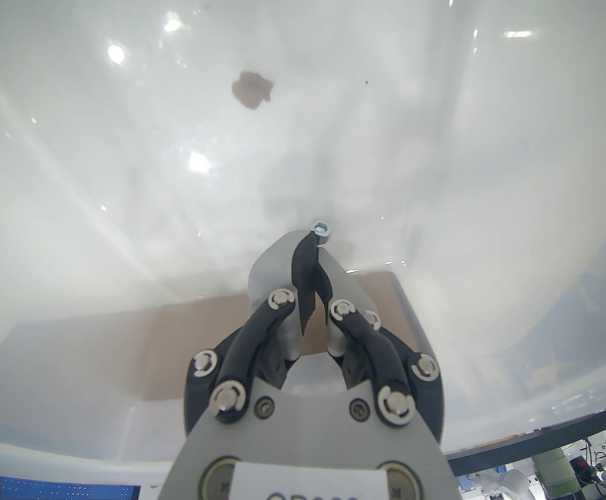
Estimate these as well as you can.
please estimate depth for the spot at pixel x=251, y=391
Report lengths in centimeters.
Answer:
It's about 6.2cm away.
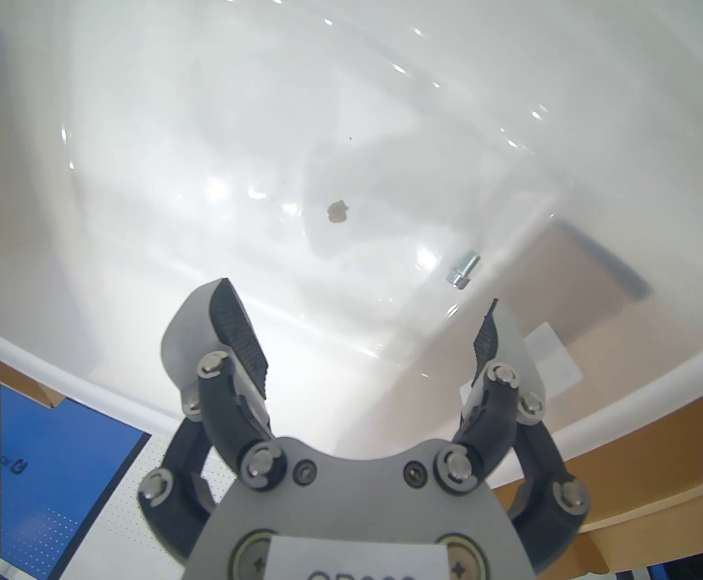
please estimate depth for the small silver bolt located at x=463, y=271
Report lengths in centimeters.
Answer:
It's about 15.7cm away.
